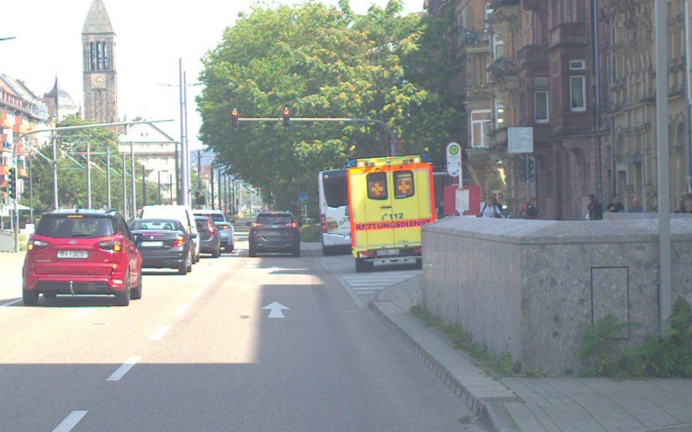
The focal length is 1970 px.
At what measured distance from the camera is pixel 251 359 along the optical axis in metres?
20.7

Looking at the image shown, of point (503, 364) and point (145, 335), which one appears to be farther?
point (145, 335)

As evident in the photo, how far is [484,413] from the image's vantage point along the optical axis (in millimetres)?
15061

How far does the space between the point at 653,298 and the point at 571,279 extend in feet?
2.37

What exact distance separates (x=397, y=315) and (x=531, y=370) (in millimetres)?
12324

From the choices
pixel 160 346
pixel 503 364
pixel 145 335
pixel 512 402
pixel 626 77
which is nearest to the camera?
pixel 512 402

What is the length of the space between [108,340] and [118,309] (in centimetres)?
704

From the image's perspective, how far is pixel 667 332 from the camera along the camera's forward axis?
669 inches

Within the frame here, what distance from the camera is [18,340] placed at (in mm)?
23603

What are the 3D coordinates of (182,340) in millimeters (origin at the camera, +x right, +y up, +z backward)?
(-1969, -1498, -23638)

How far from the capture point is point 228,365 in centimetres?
2025

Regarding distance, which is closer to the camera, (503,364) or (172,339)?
(503,364)

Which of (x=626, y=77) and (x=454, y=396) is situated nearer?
(x=454, y=396)

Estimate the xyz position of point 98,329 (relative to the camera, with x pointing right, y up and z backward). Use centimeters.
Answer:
(-328, -149, -2602)

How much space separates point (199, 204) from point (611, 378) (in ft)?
143

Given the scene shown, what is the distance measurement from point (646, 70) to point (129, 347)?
176ft

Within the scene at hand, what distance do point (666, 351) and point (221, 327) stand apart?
35.2ft

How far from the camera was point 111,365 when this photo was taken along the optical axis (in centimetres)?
2005

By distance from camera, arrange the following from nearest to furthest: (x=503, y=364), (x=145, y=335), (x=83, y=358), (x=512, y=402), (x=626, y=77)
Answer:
1. (x=512, y=402)
2. (x=503, y=364)
3. (x=83, y=358)
4. (x=145, y=335)
5. (x=626, y=77)

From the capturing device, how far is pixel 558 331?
1699 centimetres

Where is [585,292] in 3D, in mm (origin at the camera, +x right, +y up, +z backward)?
(2053, -649, -16986)

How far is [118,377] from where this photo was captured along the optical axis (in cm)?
1843

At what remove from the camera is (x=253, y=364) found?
20200 mm
